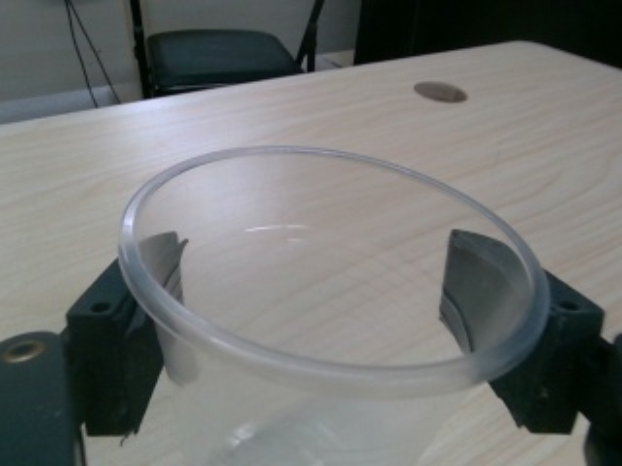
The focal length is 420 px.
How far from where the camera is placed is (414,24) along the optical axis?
137.4 cm

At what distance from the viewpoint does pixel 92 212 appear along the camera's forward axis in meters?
0.221

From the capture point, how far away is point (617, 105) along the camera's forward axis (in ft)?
1.373

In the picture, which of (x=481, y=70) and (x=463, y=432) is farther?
(x=481, y=70)

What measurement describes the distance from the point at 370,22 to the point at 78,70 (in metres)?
0.889

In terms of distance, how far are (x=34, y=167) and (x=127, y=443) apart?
0.193m

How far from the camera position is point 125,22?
117.4cm

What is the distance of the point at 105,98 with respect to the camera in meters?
1.248

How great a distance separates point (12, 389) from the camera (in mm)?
53

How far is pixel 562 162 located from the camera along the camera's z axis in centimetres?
32.1

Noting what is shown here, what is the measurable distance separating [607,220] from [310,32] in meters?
0.950

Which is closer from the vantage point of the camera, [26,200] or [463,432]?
[463,432]

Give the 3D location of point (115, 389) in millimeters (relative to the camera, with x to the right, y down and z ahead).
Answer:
(-33, 26, 68)

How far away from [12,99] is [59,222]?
1.201 m

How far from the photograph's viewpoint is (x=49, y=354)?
0.197 ft

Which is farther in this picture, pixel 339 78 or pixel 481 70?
pixel 481 70

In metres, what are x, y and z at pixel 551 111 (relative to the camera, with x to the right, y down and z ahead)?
(0.212, -0.108, 0.393)
